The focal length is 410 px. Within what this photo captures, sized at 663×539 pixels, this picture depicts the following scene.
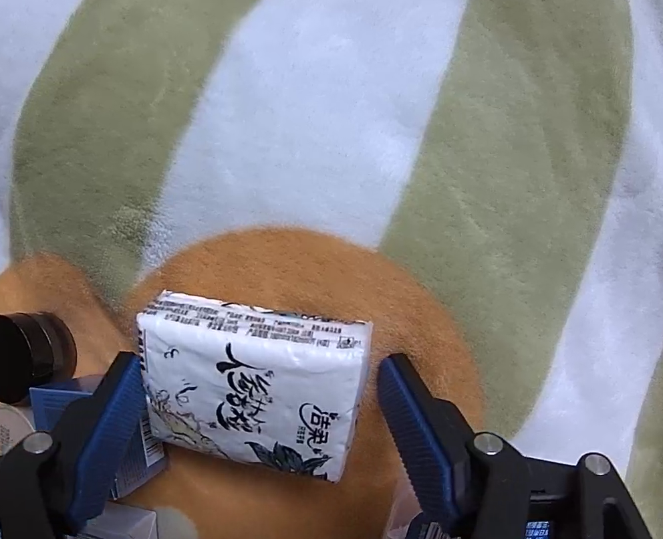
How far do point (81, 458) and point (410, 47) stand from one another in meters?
0.144

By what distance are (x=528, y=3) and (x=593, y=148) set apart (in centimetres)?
5.8

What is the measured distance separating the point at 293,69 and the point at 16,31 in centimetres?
12.5

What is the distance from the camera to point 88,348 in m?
0.125

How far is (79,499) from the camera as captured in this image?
0.057 metres

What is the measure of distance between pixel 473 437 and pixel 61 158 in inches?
6.00

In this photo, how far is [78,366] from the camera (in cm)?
12.5

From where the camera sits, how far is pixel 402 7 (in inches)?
4.66

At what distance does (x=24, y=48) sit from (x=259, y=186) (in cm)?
12.1

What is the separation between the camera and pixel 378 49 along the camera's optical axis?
118 millimetres

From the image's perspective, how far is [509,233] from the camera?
0.389 ft

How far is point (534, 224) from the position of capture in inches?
4.69

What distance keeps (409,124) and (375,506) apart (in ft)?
0.406

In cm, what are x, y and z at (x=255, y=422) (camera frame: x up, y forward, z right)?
(-4.0, 10.1, -1.9)

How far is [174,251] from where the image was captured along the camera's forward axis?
120mm

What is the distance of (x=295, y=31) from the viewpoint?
116 mm

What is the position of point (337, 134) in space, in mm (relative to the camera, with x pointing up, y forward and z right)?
(41, 120, 3)

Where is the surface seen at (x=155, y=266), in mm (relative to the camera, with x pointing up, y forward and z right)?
(1, 120, -55)
